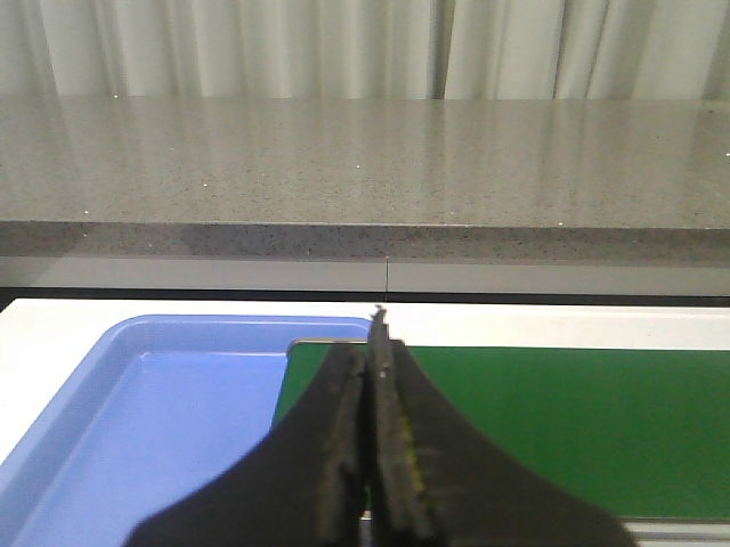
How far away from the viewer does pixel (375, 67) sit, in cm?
115.9 cm.
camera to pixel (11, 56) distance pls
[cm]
115.3 cm.
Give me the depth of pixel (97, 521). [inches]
14.7 in.
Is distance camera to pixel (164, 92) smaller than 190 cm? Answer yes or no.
Yes.
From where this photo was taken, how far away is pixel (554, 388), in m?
0.391 m.
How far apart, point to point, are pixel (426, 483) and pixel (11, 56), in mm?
1377 mm.
